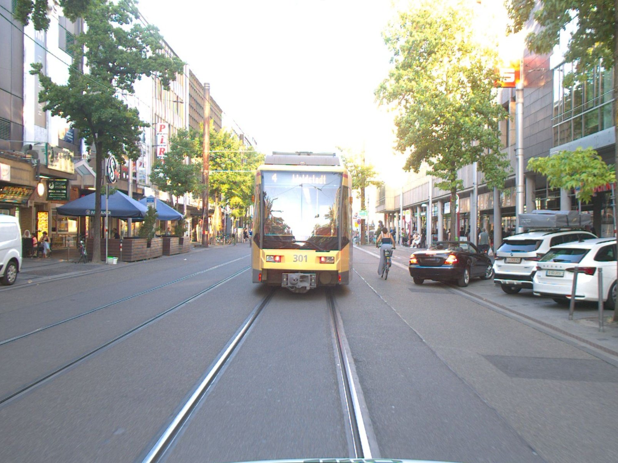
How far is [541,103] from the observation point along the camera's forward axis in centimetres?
2555

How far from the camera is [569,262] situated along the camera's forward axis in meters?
13.1

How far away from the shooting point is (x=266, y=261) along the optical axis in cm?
1381

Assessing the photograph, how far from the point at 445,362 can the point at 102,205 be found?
25.8 metres

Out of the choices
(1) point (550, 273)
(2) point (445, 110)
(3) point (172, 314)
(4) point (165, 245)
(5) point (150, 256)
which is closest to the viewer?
(3) point (172, 314)

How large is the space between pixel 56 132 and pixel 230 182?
25.4 metres

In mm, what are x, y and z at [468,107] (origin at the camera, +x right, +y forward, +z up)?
(6523, 25320, 4812)

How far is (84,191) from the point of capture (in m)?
36.5

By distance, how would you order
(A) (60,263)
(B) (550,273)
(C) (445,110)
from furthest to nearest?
(A) (60,263) > (C) (445,110) > (B) (550,273)

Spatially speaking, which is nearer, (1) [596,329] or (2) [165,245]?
(1) [596,329]

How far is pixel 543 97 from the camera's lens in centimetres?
2515

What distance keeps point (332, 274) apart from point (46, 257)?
18792 mm

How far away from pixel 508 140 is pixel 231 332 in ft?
77.8

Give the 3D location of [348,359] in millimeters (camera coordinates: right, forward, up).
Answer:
(474, 7441, -1459)

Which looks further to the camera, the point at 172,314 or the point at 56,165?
the point at 56,165

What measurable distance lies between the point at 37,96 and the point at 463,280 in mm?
22885

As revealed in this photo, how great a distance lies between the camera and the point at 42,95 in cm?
3122

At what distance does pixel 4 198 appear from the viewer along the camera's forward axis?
26878 mm

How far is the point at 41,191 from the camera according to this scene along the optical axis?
101 ft

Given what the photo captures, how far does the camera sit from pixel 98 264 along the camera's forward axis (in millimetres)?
25757

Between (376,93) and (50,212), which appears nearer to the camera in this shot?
(376,93)

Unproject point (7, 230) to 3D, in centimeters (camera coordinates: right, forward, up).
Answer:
(-814, 1697, 3)

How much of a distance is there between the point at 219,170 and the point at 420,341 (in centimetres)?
5188
